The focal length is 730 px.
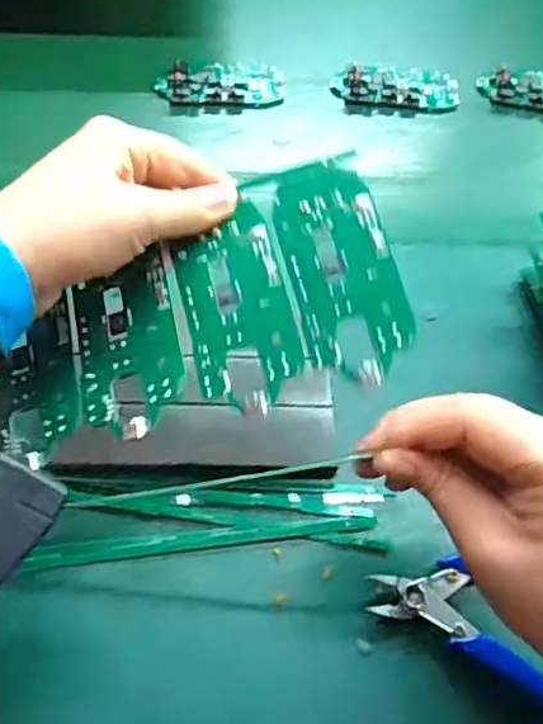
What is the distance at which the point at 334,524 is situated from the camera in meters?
0.377

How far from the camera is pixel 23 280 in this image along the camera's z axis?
0.261 m

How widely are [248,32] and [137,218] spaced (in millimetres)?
548

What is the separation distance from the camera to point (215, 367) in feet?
1.015

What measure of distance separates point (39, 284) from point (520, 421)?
0.612 ft

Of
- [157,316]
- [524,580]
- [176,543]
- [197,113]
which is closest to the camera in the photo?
[524,580]

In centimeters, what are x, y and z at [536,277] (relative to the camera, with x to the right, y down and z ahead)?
(15.9, -5.2, 44.6)

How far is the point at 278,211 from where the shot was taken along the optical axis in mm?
323

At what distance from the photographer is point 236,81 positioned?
1.800 ft

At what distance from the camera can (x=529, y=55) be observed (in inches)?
30.37

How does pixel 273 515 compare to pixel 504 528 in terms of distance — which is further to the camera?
pixel 273 515

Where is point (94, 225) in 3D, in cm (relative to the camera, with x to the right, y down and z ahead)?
(-6.8, -5.2, 27.1)

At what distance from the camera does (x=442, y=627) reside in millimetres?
351

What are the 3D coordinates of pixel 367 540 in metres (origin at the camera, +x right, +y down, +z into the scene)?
(0.048, 0.089, 0.375)

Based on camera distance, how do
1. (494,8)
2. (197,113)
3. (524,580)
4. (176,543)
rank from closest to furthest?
(524,580), (176,543), (197,113), (494,8)

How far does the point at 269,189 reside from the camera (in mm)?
325

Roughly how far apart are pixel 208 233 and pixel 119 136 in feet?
0.189

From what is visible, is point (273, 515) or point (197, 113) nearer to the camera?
point (273, 515)

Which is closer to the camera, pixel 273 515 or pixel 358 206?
pixel 358 206

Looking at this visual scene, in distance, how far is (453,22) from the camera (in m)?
0.759

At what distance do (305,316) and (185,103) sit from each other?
29.3 centimetres

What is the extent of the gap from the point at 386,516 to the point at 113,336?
0.556 ft

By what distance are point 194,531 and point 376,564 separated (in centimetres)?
9.1
